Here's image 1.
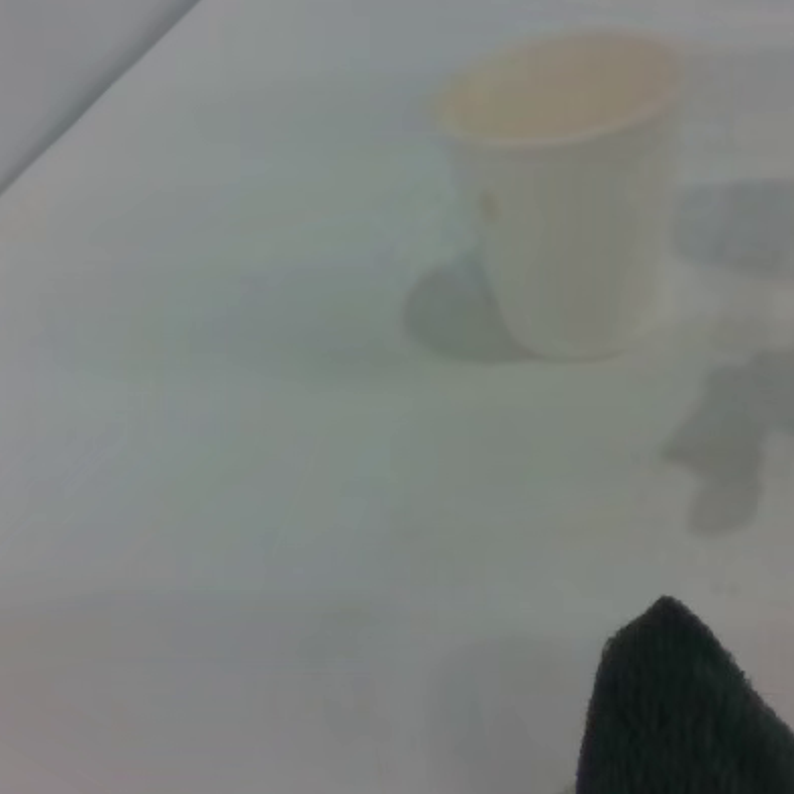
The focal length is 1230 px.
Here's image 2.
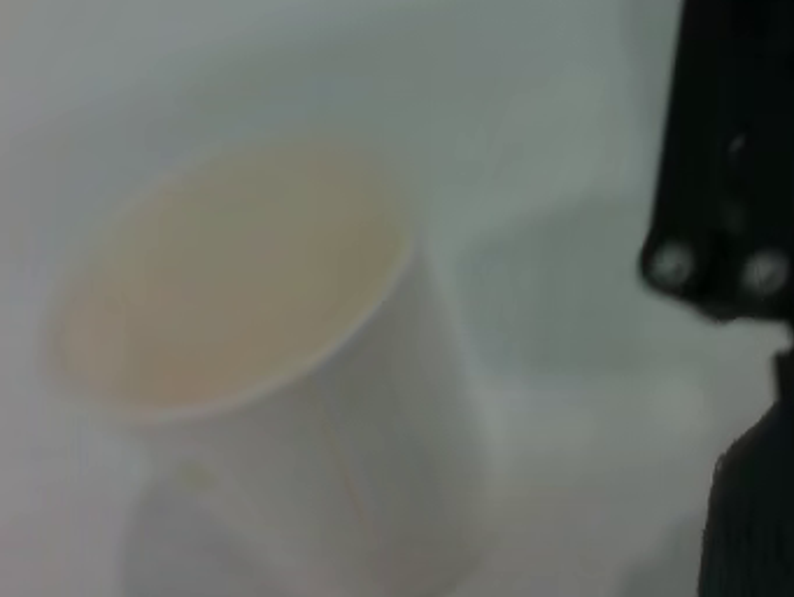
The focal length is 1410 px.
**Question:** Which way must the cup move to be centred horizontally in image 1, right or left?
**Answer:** Left

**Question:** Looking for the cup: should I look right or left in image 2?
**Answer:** Left

